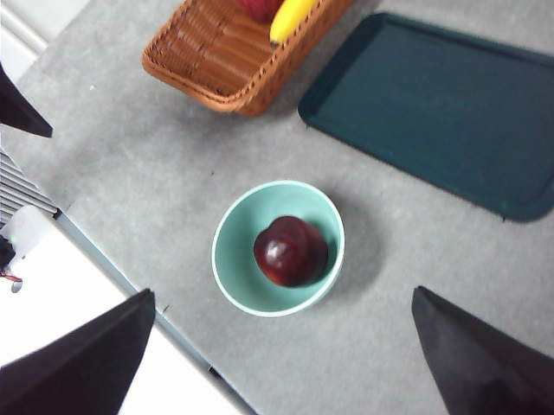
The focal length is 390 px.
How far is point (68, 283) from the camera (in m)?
0.467
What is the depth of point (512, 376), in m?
0.076
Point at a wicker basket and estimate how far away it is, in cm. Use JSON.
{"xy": [217, 60], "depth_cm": 51.7}
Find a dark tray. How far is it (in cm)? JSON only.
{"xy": [433, 104], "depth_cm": 38.7}
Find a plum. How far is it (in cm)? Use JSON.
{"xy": [287, 251], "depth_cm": 31.9}
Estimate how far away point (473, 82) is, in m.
0.381
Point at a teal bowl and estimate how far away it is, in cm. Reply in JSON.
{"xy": [229, 260], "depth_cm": 36.9}
